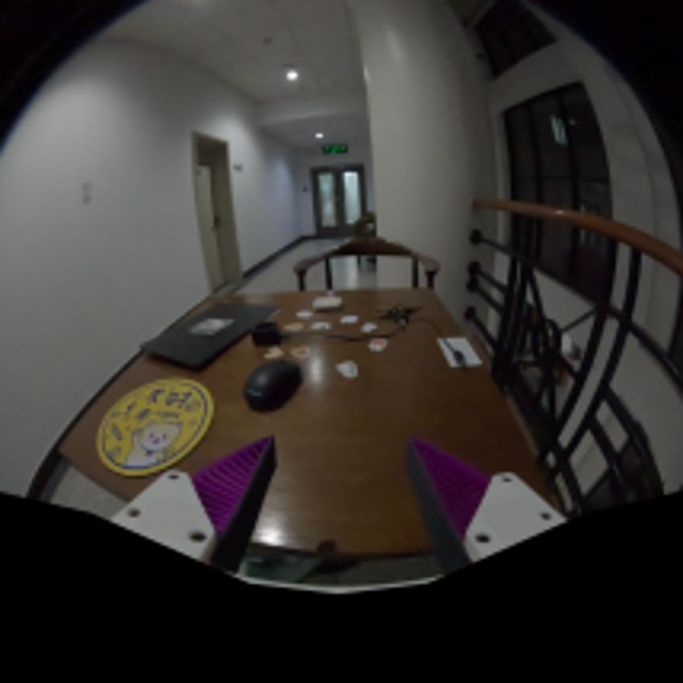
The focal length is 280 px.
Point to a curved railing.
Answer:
[588, 304]

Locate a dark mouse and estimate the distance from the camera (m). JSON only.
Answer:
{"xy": [272, 387], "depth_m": 0.380}

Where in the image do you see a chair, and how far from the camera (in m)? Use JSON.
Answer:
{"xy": [365, 266], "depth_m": 4.356}

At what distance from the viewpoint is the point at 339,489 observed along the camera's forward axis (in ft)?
0.830

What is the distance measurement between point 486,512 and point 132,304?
8.042 ft

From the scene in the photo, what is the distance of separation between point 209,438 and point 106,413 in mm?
233

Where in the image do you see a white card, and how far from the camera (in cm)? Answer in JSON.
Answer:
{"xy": [457, 352], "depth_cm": 46.9}

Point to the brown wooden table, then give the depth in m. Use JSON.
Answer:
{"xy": [359, 426], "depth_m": 0.336}

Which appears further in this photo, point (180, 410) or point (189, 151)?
point (189, 151)

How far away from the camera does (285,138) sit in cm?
463.3

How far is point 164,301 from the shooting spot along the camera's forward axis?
2.208 meters

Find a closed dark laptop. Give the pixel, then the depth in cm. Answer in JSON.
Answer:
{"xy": [209, 327], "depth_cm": 60.9}

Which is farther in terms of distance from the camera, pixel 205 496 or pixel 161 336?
pixel 161 336

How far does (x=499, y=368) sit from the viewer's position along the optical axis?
124.4cm

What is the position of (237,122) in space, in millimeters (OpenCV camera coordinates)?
(-1472, -3122, 2826)

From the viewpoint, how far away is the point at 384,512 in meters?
0.226

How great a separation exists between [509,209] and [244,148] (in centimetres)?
396.3

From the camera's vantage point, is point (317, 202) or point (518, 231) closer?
point (518, 231)

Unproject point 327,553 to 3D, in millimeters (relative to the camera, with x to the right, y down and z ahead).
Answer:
(-12, 184, 189)

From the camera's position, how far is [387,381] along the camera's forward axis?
1.371 ft

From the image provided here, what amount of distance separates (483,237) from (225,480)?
5.839ft

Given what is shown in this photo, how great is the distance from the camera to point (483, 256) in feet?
5.008

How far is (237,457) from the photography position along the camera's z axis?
120 mm
